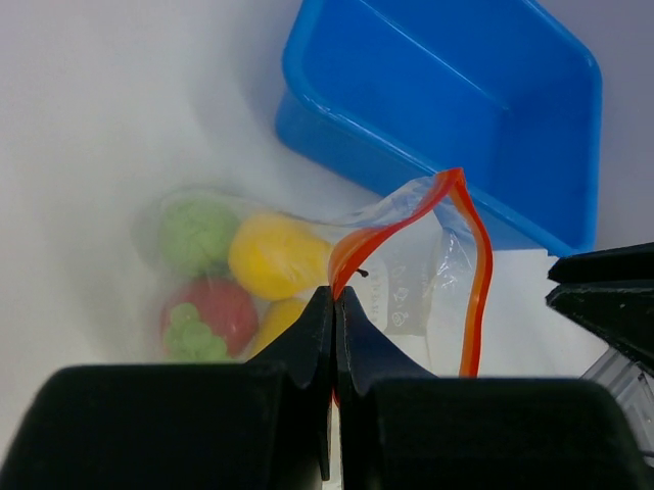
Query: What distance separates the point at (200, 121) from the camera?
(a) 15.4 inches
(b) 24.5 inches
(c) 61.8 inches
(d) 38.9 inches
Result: (a)
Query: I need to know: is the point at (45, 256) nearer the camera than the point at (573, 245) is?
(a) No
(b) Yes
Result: (b)
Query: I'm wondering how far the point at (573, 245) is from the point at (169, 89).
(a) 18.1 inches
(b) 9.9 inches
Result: (a)
